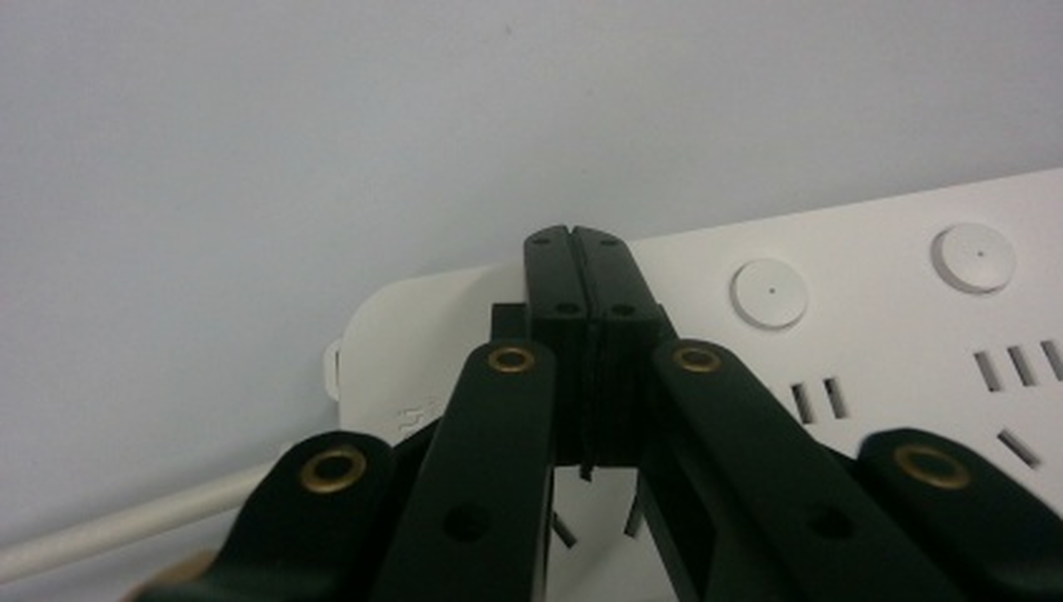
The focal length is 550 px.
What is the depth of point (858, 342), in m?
0.106
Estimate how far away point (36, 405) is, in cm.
14.4
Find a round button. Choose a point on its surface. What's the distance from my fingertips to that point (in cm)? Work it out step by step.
Where the fingertips would meet: pixel (580, 311), depth ≈ 11.2 cm
Round button: pixel (768, 297), depth ≈ 10.9 cm
Forward = object depth − fingertip depth = 10.9 − 11.2 = -0.3 cm
Right of the fingertips ≈ 3.8 cm
Down from the fingertips ≈ -0.3 cm
Total distance = √(forward² + right² + down²) = √((-0.3)² + 3.8² + (-0.3)²) = 3.8 cm
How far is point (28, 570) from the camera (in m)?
0.114
